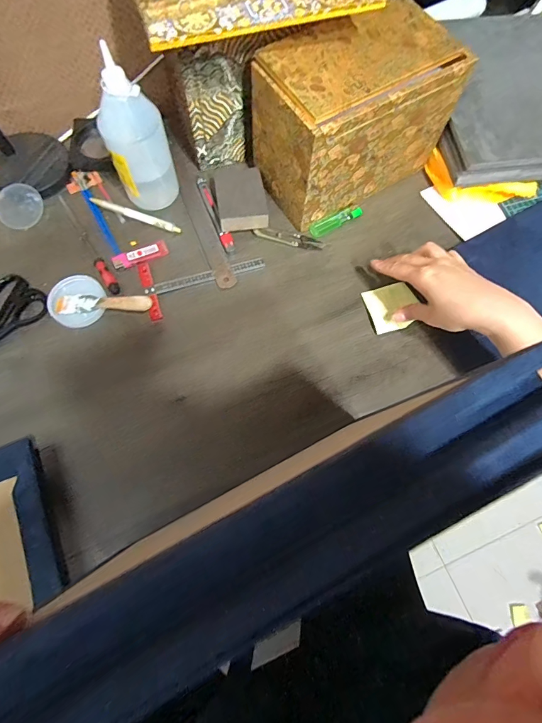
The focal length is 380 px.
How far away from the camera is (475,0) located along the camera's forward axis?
724mm

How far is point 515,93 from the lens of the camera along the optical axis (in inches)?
21.36

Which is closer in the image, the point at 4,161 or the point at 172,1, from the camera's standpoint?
the point at 172,1

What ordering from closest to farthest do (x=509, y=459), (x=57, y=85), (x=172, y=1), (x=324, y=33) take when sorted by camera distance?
(x=509, y=459), (x=172, y=1), (x=324, y=33), (x=57, y=85)

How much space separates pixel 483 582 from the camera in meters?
1.054

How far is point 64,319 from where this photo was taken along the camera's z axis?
486 mm

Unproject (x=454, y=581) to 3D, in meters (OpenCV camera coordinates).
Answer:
(0.515, 0.619, 1.054)

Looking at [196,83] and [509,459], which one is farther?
[196,83]

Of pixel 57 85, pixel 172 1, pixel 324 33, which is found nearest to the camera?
pixel 172 1

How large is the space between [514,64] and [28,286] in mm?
766

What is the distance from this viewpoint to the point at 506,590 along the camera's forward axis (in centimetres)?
104.1

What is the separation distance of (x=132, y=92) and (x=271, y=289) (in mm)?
273

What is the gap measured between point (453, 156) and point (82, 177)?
21.57 inches

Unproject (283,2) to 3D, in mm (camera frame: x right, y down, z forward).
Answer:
(13, -364, 381)

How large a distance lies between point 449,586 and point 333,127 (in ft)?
3.838

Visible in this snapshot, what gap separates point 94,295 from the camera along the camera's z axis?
0.489 metres

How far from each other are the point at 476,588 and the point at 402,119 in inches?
46.24

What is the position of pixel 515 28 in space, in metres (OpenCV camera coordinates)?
(0.385, -0.524, 0.590)

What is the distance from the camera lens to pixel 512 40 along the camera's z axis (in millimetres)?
575

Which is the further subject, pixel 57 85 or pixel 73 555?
pixel 57 85

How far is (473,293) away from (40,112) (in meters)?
0.654

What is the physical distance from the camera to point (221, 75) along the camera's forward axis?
462 mm

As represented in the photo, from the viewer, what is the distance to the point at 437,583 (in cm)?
104.8
